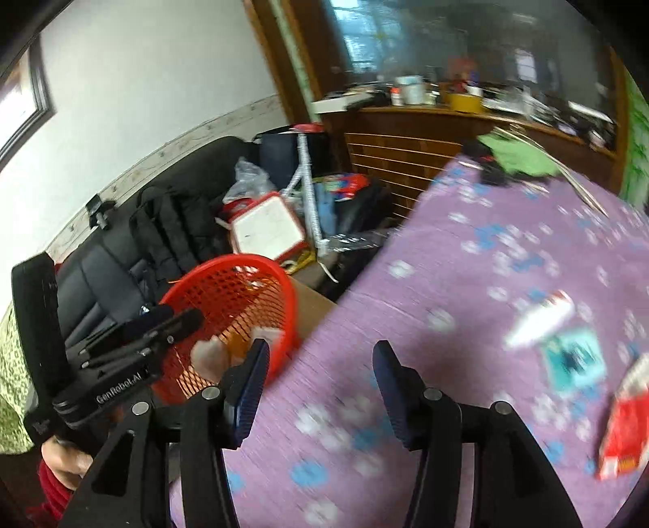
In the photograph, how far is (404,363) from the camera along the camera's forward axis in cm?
19.9

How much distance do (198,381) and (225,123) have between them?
4.418 ft

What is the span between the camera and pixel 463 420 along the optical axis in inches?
2.47

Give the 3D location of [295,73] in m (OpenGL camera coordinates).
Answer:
(-0.135, 1.104, -0.983)

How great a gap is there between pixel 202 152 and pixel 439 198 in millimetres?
1090

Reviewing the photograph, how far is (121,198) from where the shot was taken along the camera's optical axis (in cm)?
86.6

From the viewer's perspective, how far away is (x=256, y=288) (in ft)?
1.121

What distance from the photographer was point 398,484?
0.427 feet

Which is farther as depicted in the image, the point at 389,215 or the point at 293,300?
the point at 389,215

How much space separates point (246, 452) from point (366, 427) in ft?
0.346

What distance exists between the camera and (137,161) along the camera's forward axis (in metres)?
0.869

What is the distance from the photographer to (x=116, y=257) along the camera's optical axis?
759 millimetres

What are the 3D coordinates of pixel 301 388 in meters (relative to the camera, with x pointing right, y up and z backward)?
(-0.017, -0.096, -0.207)

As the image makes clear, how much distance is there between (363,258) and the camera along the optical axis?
0.843m

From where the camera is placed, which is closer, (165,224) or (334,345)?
(334,345)

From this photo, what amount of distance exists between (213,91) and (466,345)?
152.4 cm

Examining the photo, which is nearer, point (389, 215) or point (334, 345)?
point (334, 345)
